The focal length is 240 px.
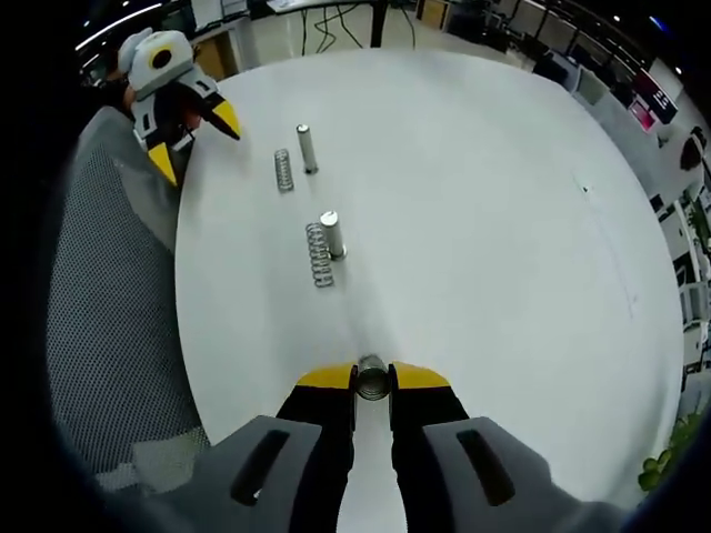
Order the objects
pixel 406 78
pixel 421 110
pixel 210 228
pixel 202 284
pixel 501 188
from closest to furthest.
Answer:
pixel 202 284 → pixel 210 228 → pixel 501 188 → pixel 421 110 → pixel 406 78

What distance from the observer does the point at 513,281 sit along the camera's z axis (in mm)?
189

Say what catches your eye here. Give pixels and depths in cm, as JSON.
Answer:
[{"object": "spring", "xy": [372, 379], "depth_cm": 10.8}]

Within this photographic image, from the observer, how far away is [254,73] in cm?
33.6

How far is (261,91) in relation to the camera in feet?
0.98

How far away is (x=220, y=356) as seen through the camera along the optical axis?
0.519 ft

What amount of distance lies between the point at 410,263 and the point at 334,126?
0.20 metres

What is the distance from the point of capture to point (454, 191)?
0.22 meters

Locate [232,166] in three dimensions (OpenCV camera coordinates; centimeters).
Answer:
(-15.5, -11.5, 23.1)

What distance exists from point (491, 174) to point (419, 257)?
15.1cm

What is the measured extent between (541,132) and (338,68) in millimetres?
403

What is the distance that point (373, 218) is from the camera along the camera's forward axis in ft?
0.68

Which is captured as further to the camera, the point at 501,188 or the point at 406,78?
the point at 406,78

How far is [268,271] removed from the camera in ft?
0.61

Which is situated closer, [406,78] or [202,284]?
[202,284]

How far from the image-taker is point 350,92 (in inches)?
11.40

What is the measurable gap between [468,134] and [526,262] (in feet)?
0.61

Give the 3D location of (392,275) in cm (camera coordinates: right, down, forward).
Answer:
(2.4, 1.1, 18.8)
